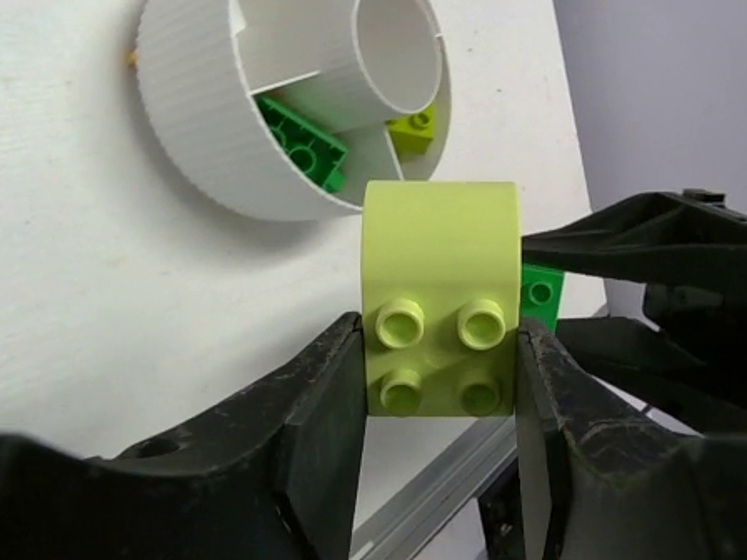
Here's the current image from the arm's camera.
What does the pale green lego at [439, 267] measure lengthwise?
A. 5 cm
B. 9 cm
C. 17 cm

A.

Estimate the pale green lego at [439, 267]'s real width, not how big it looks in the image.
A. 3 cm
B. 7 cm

A.

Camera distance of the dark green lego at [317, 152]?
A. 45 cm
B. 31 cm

B.

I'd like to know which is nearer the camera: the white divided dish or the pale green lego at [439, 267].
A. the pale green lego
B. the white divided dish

A.

